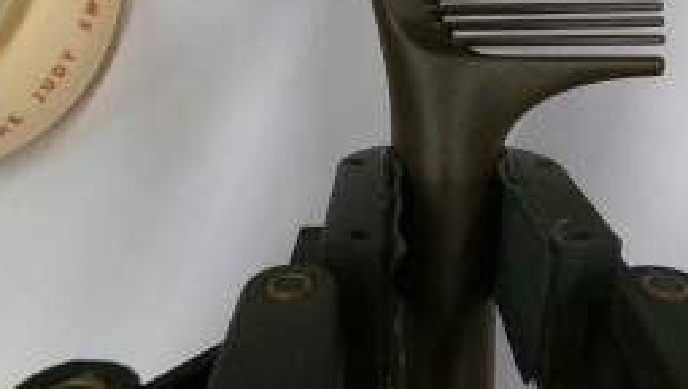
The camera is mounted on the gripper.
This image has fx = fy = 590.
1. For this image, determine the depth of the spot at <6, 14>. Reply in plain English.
It's about 5.3 inches away.
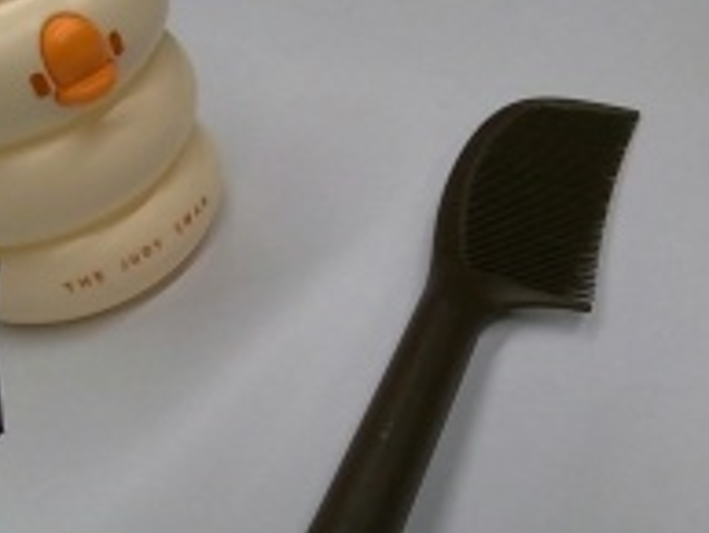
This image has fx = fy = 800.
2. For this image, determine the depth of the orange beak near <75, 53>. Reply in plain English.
It's about 7.5 inches away.
